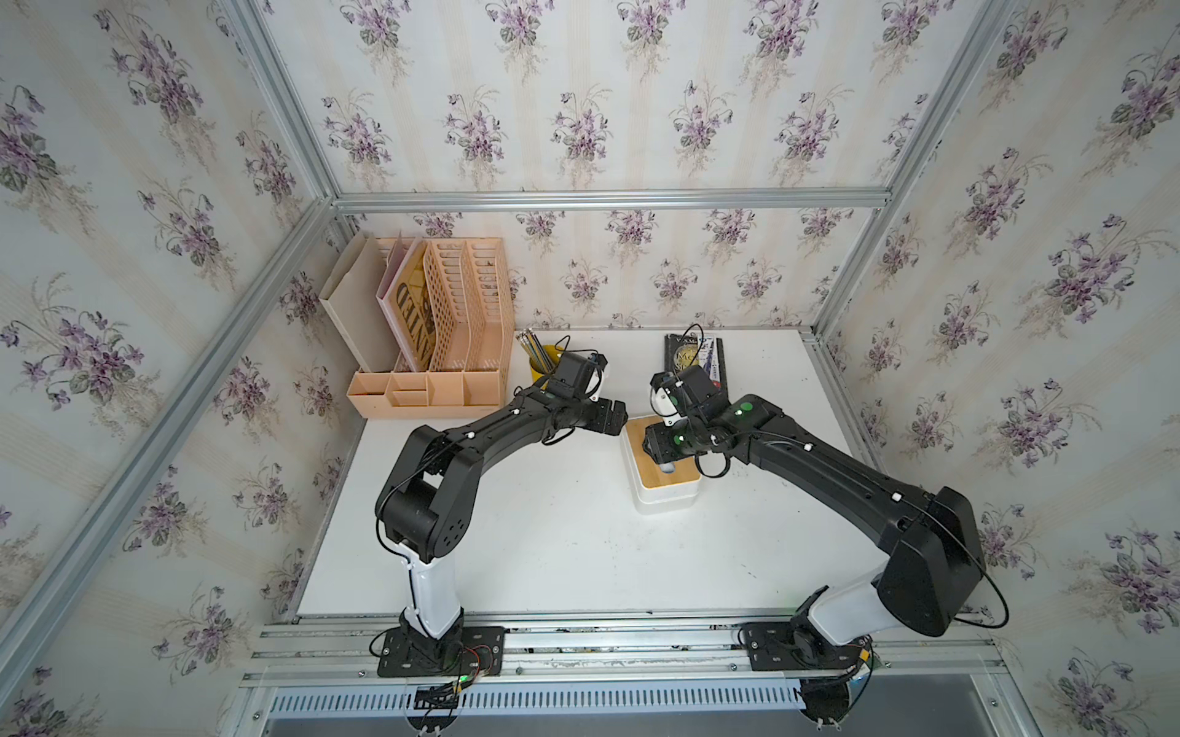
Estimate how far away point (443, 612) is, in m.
0.616
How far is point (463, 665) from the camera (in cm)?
72.6
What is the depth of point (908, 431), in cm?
96.1
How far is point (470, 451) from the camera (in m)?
0.520
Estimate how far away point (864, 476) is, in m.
0.478
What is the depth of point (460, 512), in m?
0.505
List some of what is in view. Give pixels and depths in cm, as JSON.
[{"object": "pencils in yellow bucket", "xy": [533, 349], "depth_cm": 98.8}, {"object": "pink folder", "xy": [402, 250], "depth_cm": 103.7}, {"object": "aluminium rail frame", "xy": [930, 675], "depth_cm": 76.3}, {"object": "brown lettered magazine", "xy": [410, 291], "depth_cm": 95.4}, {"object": "beige plastic desk organizer", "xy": [452, 298], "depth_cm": 117.0}, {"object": "beige cardboard folder", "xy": [350, 287], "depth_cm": 88.8}]
